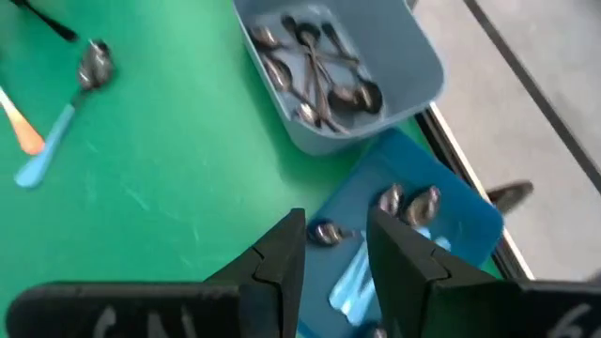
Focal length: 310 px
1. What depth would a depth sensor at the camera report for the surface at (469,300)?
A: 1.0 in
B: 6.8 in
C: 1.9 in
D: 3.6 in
C
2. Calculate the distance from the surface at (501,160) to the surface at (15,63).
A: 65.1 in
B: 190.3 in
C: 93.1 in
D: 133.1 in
A
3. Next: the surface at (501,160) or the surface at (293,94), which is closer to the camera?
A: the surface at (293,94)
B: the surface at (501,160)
A
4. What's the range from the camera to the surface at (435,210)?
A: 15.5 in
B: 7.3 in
A
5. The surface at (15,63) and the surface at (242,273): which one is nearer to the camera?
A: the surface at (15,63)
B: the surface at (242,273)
B
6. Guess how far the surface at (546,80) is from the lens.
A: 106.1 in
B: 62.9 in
B
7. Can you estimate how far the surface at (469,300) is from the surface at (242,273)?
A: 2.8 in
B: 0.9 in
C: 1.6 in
C
